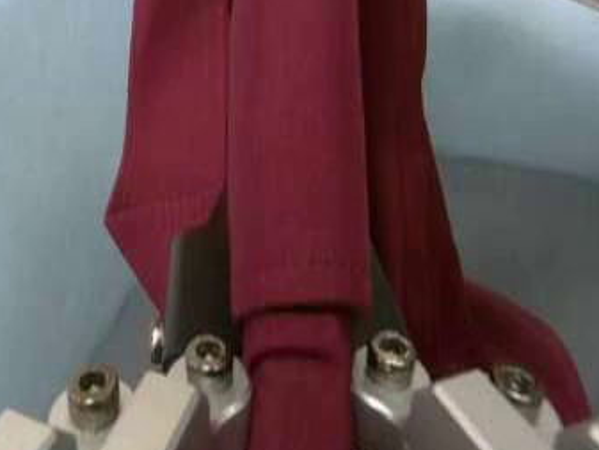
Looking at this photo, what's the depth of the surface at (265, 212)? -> Approximately 0.107 m.
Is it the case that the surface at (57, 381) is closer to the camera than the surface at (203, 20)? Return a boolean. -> False
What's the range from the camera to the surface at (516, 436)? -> Close to 0.081 m.
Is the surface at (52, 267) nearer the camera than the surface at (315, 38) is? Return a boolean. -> False
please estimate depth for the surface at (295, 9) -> Estimated at 0.113 m.
